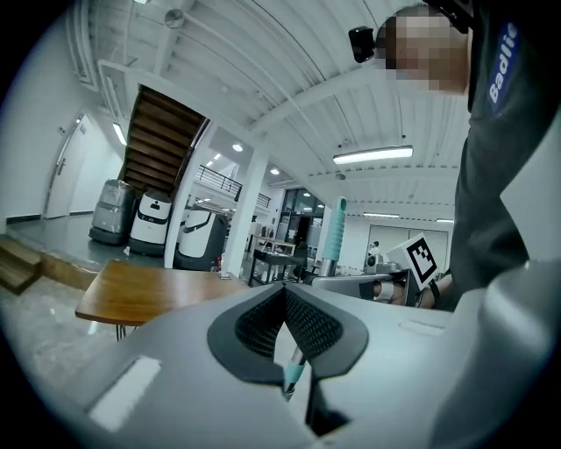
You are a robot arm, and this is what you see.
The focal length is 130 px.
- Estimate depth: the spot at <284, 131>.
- It's 1.968 m away.
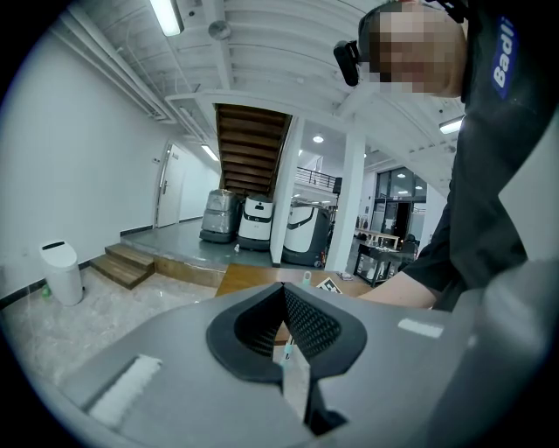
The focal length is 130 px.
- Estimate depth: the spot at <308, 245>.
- It's 2.064 m away.
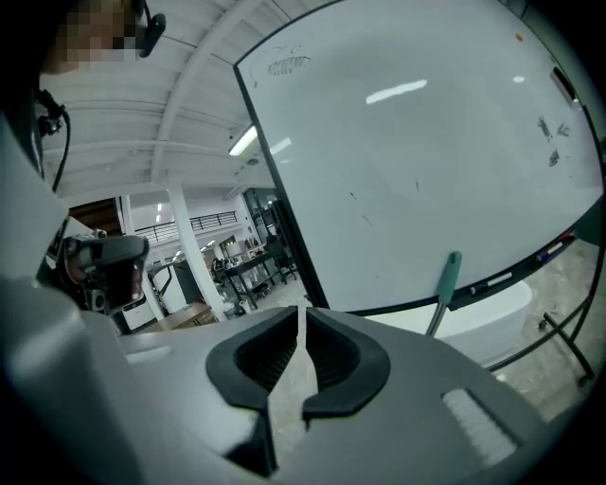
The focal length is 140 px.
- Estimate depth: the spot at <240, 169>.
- It's 2.985 m away.
